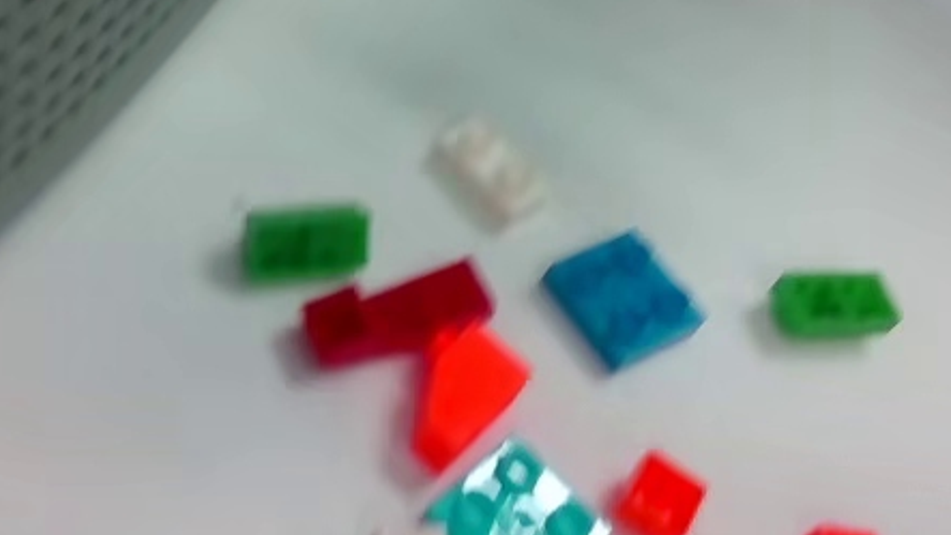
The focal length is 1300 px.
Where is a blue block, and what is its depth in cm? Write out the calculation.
Position in the image: (619, 295)
Opposite edges: (582, 249), (660, 349)
Apparent size = sqrt((660 - 582)^2 + (349 - 249)^2) = 127 px
True size ≈ 3.2 cm
Depth = focal length * true size / apparent size = 1300 * 3.2 / 127 = 32.8 cm
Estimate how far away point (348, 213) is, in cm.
33.8
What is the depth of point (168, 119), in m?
0.365
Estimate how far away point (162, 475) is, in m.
0.296
